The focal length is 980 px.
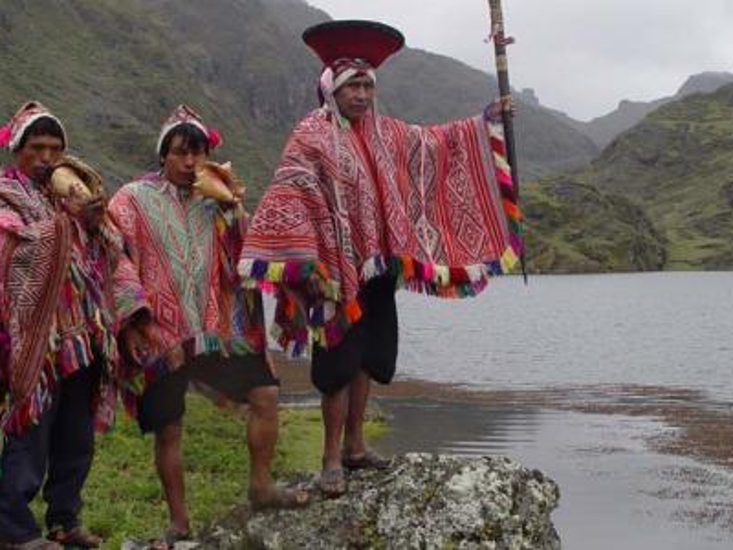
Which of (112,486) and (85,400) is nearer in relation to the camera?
(85,400)

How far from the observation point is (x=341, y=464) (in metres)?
6.74

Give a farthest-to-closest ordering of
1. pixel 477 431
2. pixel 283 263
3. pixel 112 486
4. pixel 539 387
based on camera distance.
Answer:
pixel 539 387 → pixel 477 431 → pixel 112 486 → pixel 283 263

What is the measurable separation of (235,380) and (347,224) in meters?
1.24

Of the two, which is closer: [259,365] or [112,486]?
[259,365]

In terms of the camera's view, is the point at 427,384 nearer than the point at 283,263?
No

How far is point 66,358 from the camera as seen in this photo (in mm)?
6053

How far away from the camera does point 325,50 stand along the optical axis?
21.2ft

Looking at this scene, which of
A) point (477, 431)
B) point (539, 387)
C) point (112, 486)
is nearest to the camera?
point (112, 486)

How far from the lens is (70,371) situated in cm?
608

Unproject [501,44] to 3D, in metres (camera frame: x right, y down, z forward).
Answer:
(0.98, -1.68, 7.11)

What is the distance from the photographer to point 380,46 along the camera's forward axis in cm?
651

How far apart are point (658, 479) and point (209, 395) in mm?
15535

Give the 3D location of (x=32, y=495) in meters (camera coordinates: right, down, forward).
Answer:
(-2.00, 1.33, 6.01)

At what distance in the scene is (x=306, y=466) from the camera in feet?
56.4

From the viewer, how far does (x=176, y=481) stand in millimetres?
6447

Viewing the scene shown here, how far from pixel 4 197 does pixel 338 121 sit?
6.91 ft

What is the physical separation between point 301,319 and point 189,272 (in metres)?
0.77

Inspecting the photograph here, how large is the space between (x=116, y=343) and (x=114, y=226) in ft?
2.43

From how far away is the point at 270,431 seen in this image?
624 cm

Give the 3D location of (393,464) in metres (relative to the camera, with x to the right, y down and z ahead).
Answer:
(0.19, 1.33, 6.89)

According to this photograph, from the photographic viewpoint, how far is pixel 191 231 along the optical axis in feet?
20.8

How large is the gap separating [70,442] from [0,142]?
1.94 meters
